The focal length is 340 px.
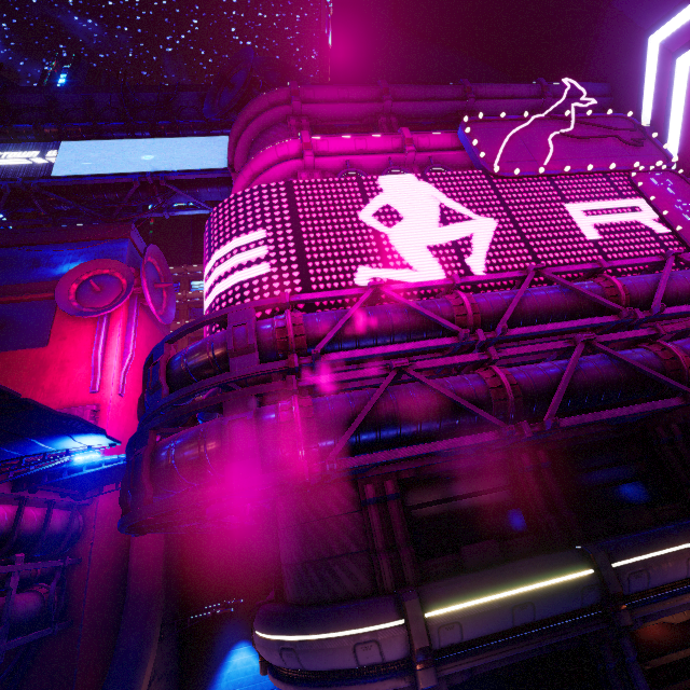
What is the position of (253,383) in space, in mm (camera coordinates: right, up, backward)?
(-2723, -1144, -10312)

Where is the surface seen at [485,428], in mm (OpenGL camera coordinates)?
(3552, -2110, -8711)

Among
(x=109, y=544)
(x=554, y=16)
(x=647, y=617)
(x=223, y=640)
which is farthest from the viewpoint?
(x=554, y=16)

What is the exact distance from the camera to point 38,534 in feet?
42.8

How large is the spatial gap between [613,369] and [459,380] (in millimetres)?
4103

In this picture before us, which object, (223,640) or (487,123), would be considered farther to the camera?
(223,640)

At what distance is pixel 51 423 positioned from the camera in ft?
28.2

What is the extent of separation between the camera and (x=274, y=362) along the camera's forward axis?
335 inches

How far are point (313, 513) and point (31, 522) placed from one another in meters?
11.0

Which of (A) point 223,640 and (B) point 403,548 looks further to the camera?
(A) point 223,640

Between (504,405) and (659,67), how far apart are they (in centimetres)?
2400

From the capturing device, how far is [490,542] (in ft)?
31.9

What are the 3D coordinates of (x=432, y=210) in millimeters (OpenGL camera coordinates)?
(3484, 5322, -13680)

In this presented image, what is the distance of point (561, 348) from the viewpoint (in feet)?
29.5

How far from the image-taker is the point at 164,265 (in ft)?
80.4

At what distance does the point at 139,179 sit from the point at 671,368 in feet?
99.1

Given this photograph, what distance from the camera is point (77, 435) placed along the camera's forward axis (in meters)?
9.62

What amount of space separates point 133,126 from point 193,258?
36.9m

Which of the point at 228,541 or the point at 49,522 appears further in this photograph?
the point at 228,541

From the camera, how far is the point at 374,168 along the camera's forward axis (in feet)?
57.2

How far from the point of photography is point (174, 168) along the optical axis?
24688 millimetres

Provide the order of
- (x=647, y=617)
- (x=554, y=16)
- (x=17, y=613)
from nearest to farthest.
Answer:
(x=647, y=617) < (x=17, y=613) < (x=554, y=16)

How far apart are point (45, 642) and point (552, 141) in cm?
3075
